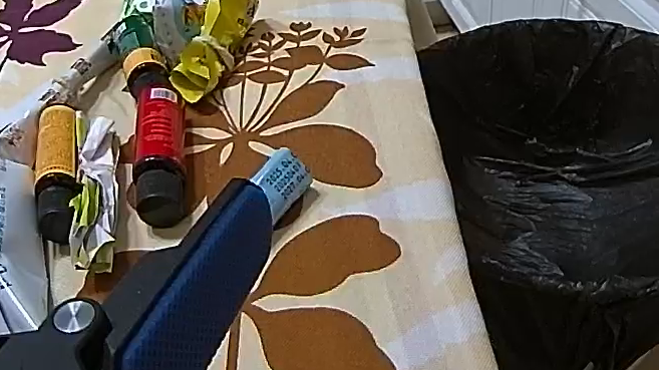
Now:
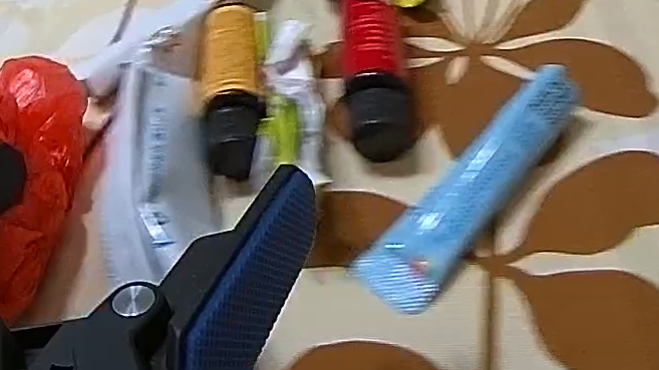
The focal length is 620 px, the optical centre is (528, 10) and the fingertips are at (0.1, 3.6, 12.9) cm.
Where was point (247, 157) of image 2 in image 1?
[66, 226]
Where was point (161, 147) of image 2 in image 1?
[3, 218]
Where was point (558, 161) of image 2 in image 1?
[293, 224]
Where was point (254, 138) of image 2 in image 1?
[71, 210]
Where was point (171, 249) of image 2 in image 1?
[9, 289]
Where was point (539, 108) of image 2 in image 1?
[271, 183]
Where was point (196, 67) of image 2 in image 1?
[32, 156]
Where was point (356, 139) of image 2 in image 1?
[141, 211]
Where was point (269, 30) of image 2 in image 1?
[83, 125]
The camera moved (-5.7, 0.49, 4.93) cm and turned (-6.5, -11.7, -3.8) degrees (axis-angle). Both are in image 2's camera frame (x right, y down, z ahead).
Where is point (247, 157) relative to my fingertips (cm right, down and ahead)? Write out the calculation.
Same point in image 1: (66, 226)
Lens distortion: too large to triangulate
Estimated depth ≈ 17.1 cm
Right of the camera ≈ -8.6 cm
Down from the camera ≈ 4.5 cm
From the fingertips = (right, down, depth) - fingertips = (-8.6, 4.5, 17.1) - (0.1, 3.6, 12.9) = (-8.7, 0.9, 4.2) cm
Is that point where the fingertips would close? no
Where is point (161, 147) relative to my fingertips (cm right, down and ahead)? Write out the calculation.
Same point in image 1: (3, 218)
Lens distortion: too large to triangulate
Estimated depth ≈ 15.4 cm
Right of the camera ≈ -10.7 cm
Down from the camera ≈ 4.0 cm
From the fingertips = (right, down, depth) - fingertips = (-10.7, 4.0, 15.4) - (0.1, 3.6, 12.9) = (-10.8, 0.4, 2.5) cm
Is that point where the fingertips would close? no
